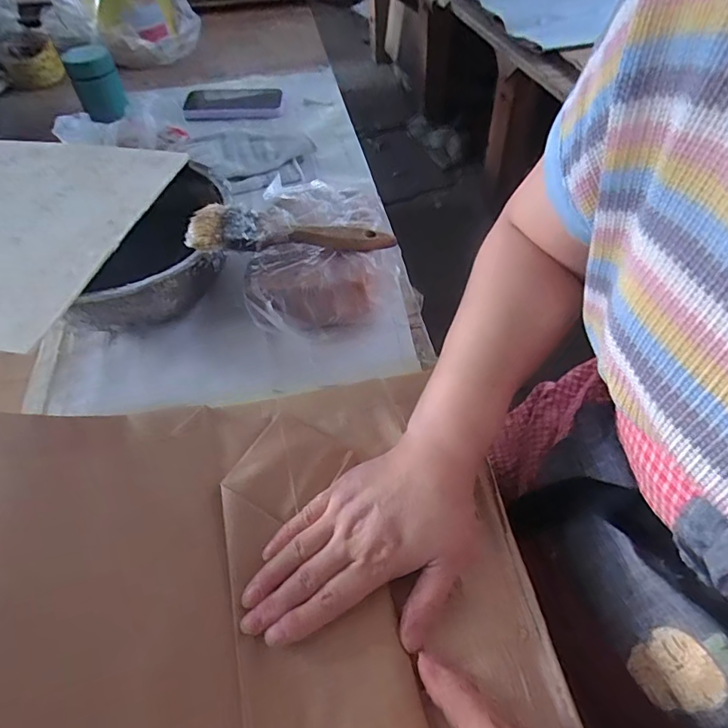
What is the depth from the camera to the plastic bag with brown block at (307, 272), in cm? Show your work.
Edge pixels: (320, 180), (320, 336)
True size parallel to the image plane ~ 15.5 cm
Size in the image = 336 - 180 = 156 px
Focal length ~ 480 px
Distance = focal length * true size / size in the image = 480 * 15.5 / 156 = 47.7 cm
